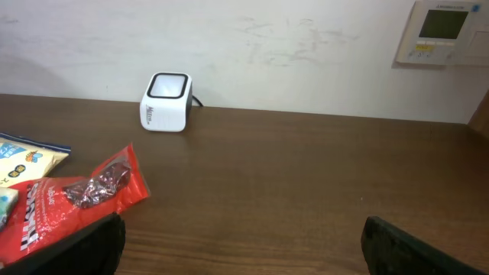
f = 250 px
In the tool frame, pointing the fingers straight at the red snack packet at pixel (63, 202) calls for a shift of 20.0 cm left and 11.0 cm down.
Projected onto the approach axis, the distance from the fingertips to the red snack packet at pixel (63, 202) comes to 14.5 cm.
